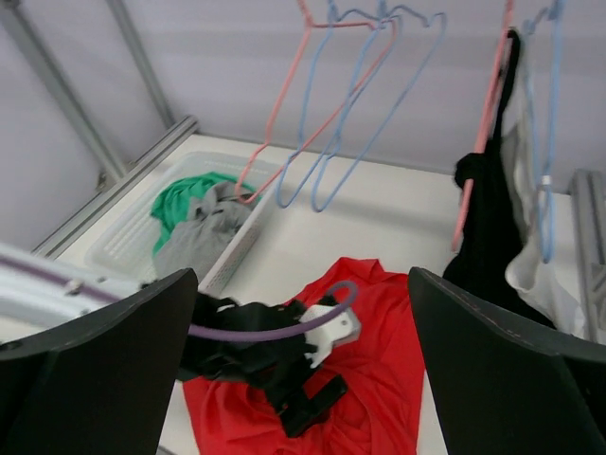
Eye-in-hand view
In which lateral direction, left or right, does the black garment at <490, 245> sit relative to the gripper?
right
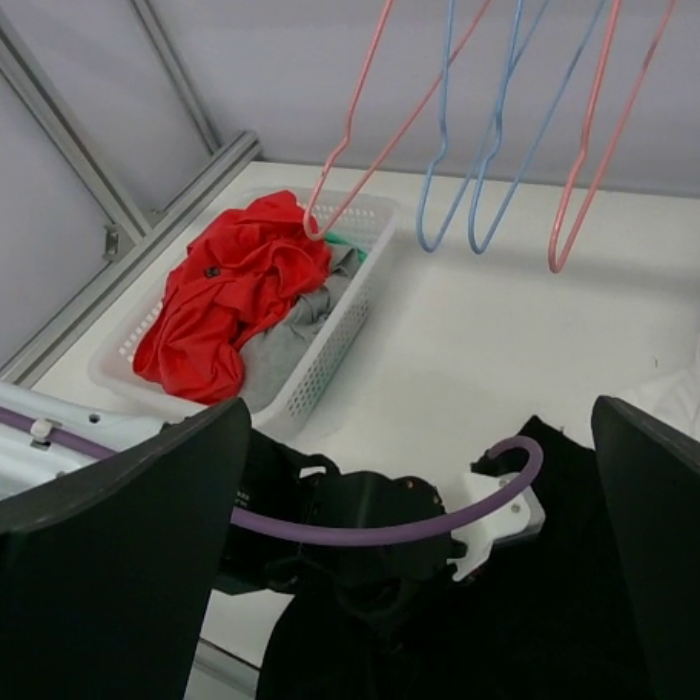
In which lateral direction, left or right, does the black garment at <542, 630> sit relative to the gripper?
right
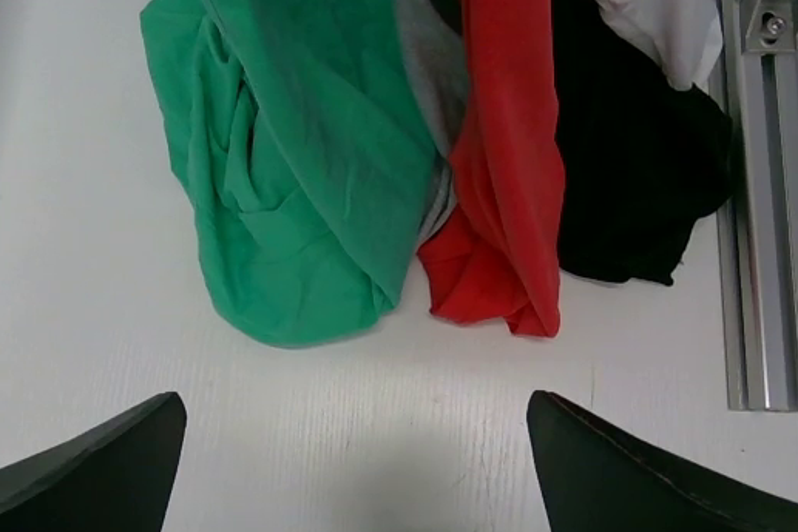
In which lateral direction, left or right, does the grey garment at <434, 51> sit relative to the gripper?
right
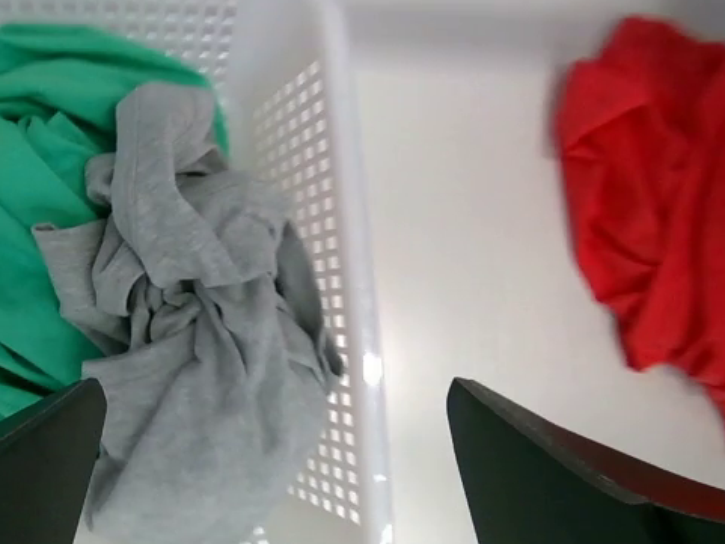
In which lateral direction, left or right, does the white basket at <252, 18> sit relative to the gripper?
left
